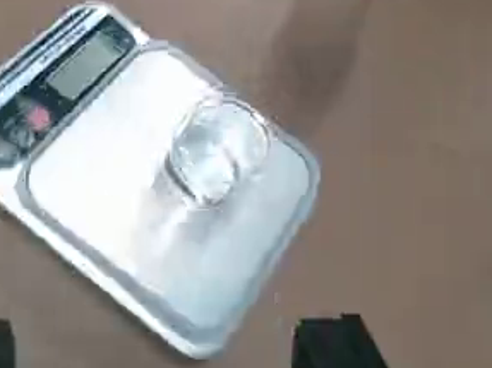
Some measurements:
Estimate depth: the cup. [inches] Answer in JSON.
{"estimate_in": 16}

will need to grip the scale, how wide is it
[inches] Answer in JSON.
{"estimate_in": 8}

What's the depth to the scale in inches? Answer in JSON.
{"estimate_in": 15}

